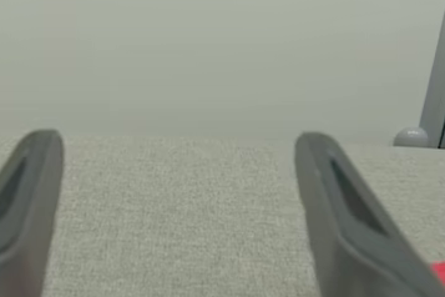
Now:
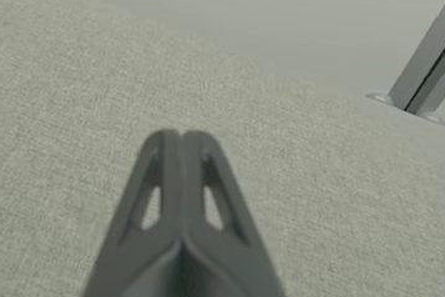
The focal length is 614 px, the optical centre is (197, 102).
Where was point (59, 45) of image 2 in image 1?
[63, 199]
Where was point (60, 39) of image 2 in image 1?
[63, 192]
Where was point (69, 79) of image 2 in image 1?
[77, 233]
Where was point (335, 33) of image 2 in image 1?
[345, 83]
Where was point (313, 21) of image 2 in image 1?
[319, 79]
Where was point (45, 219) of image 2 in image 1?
out of view
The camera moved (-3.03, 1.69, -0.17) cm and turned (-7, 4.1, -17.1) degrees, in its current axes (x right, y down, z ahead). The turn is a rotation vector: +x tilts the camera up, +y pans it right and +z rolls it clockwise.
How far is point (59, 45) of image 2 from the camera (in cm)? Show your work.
In image 1: (63, 199)
Lens distortion: small
Corrected for the turn = (63, 199) rotated by (7, -4.1, 17.1) degrees = (6, 75)
Shift in x = 6 - 59 = -53 px
Pixels from centre = 6 - 197 = -191 px
Depth = (focal length · move right - pixels from centre · move ahead) / shift = (614 · (-3.03) - (-191) · (-0.17)) / (-53) = (-1860.42 - 32.47) / (-53) = -1892.89 / (-53) = 35.7 cm
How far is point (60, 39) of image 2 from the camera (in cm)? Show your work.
In image 1: (63, 192)
Lens distortion: small
Corrected for the turn = (63, 192) rotated by (7, -4.1, 17.1) degrees = (8, 68)
Shift in x = 8 - 60 = -52 px
Pixels from centre = 8 - 197 = -189 px
Depth = (focal length · move right - pixels from centre · move ahead) / shift = (614 · (-3.03) - (-189) · (-0.17)) / (-52) = (-1860.42 - 32.13) / (-52) = -1892.55 / (-52) = 36.4 cm
